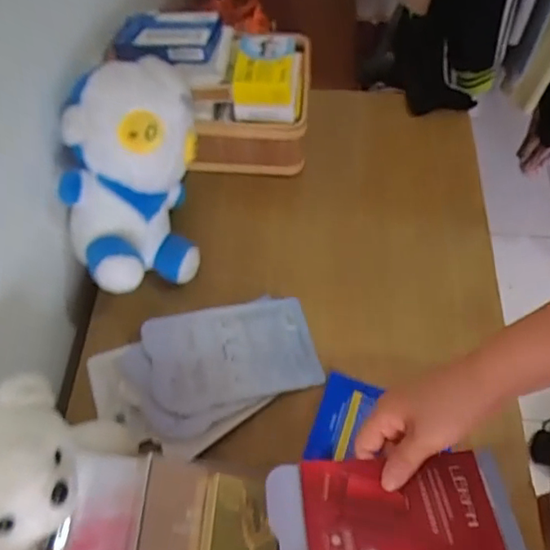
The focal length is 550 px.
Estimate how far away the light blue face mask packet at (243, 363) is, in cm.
63.1
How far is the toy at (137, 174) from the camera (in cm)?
63.3
